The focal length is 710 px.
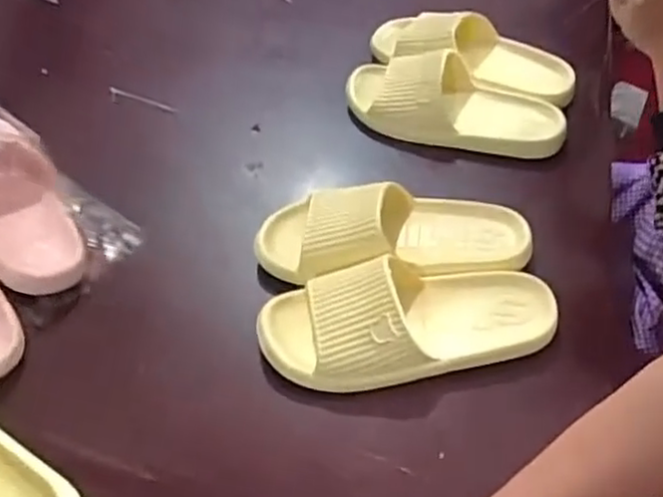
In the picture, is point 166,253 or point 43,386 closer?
point 43,386

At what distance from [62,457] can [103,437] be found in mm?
34

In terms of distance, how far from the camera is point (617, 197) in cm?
99.9

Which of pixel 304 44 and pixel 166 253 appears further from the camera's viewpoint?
pixel 304 44

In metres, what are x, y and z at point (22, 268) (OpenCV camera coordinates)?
(-0.285, 0.019, 0.681)

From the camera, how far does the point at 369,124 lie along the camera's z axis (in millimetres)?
801

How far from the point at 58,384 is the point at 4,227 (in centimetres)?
15.8

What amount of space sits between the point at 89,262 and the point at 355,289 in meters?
0.270

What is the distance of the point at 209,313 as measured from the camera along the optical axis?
68.6cm

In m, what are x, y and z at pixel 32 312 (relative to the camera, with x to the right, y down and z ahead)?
(-0.275, 0.060, 0.677)

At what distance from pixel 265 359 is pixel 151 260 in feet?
0.562

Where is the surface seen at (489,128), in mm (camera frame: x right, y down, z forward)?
(174, -131, 770)

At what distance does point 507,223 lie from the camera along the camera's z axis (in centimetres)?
69.1

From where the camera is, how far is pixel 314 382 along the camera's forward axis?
612mm

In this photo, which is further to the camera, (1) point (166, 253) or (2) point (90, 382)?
(1) point (166, 253)

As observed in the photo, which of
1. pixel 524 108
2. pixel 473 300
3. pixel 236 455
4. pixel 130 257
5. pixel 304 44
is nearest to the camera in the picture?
pixel 236 455

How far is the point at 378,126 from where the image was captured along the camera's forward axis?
0.796 m

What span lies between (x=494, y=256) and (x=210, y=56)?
453 mm

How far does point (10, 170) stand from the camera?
2.248 ft

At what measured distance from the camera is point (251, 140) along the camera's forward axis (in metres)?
0.817

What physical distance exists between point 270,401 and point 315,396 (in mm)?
40

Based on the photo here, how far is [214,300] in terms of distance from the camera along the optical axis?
2.288 feet

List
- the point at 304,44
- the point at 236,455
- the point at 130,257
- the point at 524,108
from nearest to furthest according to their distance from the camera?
the point at 236,455 → the point at 130,257 → the point at 524,108 → the point at 304,44
